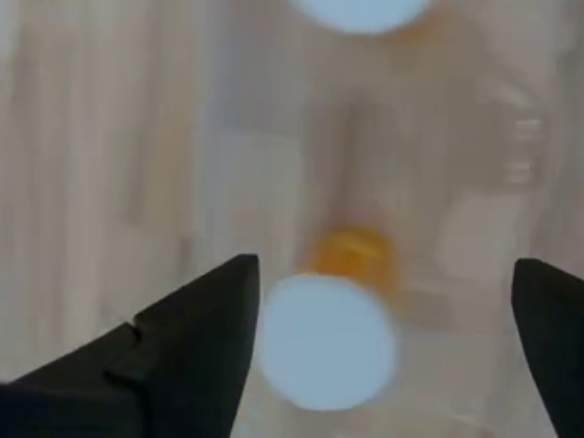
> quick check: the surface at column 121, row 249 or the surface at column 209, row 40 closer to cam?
surface at column 209, row 40
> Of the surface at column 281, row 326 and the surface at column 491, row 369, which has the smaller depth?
surface at column 281, row 326
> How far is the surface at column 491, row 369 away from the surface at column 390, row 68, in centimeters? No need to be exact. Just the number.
14
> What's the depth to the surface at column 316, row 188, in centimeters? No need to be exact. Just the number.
23
